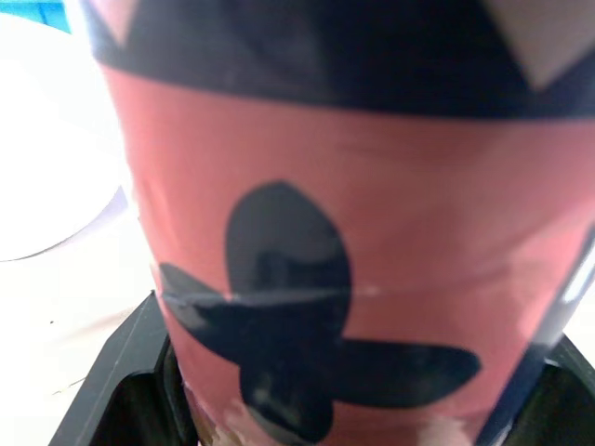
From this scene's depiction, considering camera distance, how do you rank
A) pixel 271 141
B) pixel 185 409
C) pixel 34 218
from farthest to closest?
pixel 34 218, pixel 185 409, pixel 271 141

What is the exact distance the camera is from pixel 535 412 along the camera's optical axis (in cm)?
6.5

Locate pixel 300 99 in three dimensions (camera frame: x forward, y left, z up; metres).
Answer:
(0.044, 0.000, 0.015)

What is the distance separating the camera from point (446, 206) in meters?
0.047

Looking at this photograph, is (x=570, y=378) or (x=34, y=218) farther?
(x=34, y=218)

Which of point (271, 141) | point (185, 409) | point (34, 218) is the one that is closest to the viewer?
point (271, 141)

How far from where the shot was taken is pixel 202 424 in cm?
6.8

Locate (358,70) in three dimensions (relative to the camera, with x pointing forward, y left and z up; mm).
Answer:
(42, -7, 17)

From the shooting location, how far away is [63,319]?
0.410 feet

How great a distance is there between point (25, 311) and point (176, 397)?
95mm

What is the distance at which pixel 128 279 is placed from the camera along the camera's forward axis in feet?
0.467

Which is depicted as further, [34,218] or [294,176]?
[34,218]

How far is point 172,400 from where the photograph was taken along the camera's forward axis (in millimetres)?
64

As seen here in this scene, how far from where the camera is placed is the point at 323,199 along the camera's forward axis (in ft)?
0.157

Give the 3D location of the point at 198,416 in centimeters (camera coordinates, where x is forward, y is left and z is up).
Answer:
(6.8, 1.9, -3.6)

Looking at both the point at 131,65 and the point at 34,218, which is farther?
the point at 34,218

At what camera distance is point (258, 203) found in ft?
0.162

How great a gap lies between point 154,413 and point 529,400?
0.221 feet

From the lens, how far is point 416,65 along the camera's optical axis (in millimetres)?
41

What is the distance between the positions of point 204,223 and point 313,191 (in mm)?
17

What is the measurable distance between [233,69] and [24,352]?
4.74 inches
